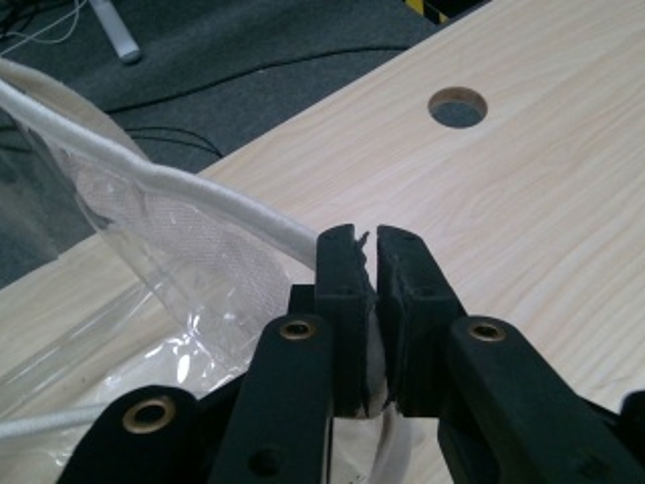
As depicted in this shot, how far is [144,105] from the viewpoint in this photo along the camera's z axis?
4.512ft

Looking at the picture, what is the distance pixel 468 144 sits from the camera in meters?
0.353

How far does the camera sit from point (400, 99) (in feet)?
1.268

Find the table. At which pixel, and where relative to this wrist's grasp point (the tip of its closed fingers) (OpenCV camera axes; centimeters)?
(607, 182), offset (20.1, -5.2, 20.7)

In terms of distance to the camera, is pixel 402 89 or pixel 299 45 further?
pixel 299 45

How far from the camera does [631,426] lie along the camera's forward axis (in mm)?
58

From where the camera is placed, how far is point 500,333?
0.073 m

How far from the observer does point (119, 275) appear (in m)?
0.331

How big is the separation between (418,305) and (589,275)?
10.35 inches

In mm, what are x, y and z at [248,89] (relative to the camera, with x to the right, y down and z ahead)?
(-225, -467, 1347)

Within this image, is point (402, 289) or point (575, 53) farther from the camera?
point (575, 53)

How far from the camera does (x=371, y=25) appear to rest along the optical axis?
4.705 ft

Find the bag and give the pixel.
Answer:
(156, 190)

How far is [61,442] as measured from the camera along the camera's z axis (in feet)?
0.911

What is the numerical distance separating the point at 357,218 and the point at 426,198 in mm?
55

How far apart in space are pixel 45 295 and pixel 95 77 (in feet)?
4.608

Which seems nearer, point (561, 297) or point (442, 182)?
point (561, 297)

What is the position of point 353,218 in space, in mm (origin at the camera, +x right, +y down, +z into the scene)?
(24, -18, 332)

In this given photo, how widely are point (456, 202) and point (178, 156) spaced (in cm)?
107.8
